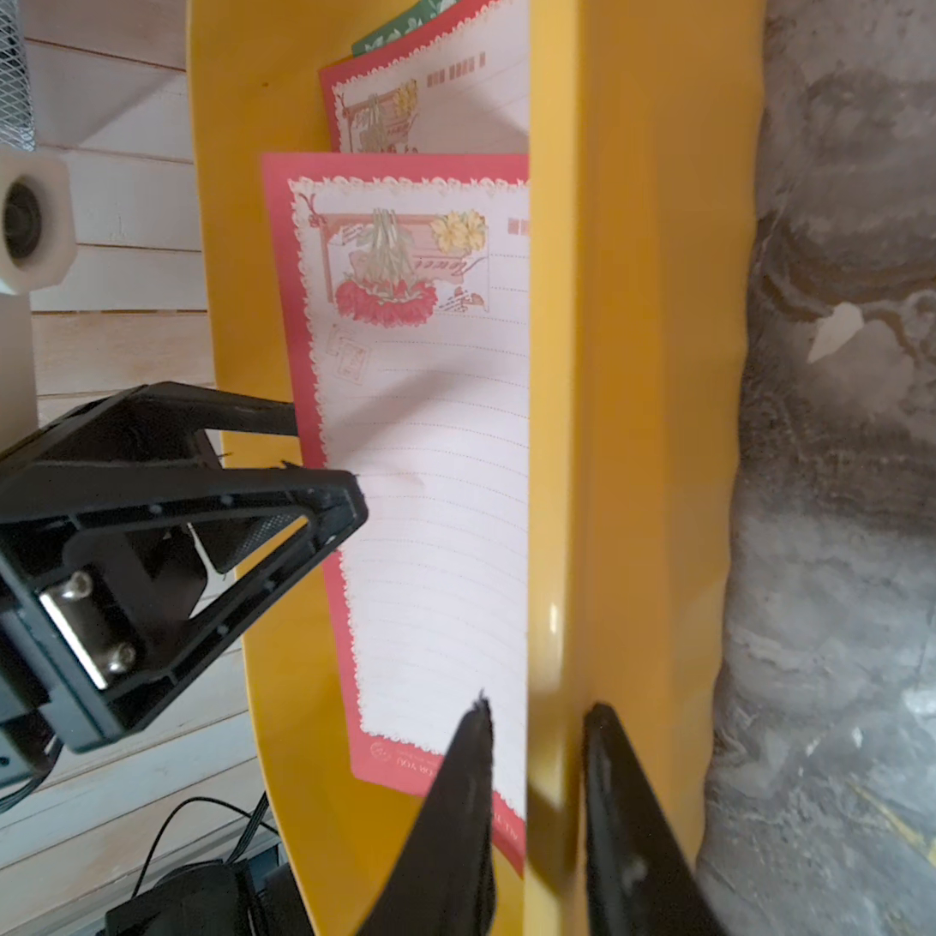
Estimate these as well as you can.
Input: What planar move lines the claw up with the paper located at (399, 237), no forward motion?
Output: left by 3.9 centimeters; up by 5.8 centimeters
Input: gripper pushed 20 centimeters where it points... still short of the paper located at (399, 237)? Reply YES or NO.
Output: NO
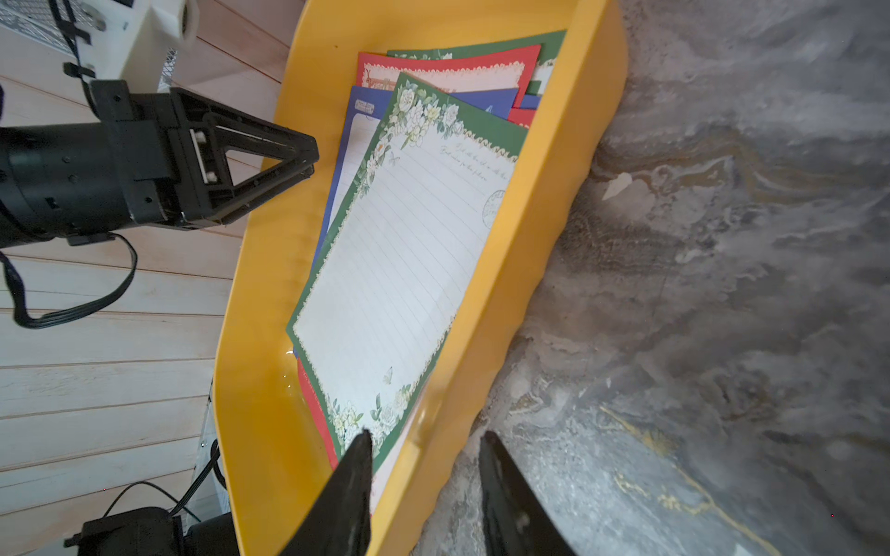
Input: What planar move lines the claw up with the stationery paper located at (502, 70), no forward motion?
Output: right by 3.9 centimeters; up by 10.5 centimeters
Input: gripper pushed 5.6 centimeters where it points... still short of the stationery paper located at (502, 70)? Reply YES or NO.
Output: YES
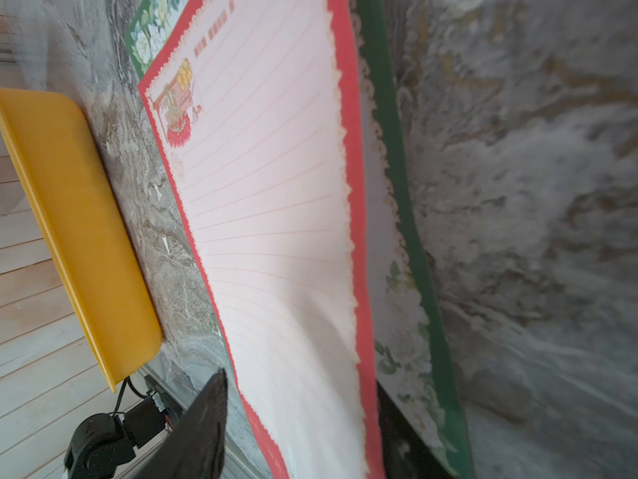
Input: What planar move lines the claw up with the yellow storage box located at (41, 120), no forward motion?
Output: left by 25.6 centimeters; up by 6.4 centimeters
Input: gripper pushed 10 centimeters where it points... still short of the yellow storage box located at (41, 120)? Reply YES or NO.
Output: YES
